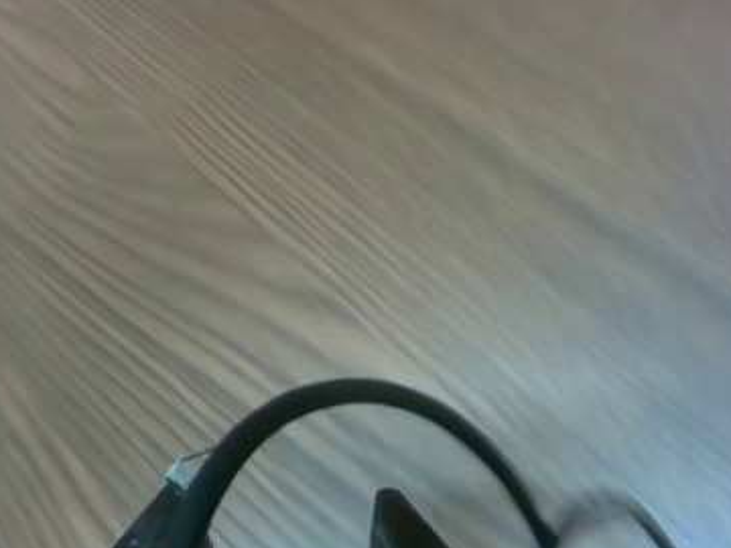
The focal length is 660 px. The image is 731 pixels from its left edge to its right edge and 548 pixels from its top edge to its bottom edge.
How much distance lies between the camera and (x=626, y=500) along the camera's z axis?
214 mm

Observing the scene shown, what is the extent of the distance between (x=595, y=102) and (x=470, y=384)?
12.1 cm

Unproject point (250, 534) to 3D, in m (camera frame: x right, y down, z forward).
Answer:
(-0.041, 0.093, 0.230)

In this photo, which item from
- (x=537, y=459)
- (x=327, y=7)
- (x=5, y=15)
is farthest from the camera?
(x=5, y=15)

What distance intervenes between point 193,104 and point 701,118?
8.31 inches

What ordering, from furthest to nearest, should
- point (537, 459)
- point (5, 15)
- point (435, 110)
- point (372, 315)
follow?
point (5, 15) → point (435, 110) → point (372, 315) → point (537, 459)

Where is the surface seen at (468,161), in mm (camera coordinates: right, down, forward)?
(40, -45, 267)

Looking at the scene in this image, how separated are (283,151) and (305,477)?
138mm

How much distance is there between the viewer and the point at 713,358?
224 mm

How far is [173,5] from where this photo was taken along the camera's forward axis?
332 mm

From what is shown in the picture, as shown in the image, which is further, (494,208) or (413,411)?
(494,208)

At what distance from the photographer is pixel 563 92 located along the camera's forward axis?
0.885 ft

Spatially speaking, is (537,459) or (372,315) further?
(372,315)

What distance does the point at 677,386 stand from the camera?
0.223 metres

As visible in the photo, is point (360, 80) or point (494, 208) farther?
point (360, 80)

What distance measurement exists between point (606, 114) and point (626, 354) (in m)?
0.094

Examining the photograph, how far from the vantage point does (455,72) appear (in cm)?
28.3

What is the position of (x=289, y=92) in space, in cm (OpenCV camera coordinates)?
(-3.5, -8.2, 29.7)

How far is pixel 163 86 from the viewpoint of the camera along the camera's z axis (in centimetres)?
31.3

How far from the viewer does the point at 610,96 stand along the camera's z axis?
265 mm

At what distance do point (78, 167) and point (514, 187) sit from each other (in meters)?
0.202

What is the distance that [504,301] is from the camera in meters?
0.244

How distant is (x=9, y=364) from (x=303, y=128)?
0.545ft
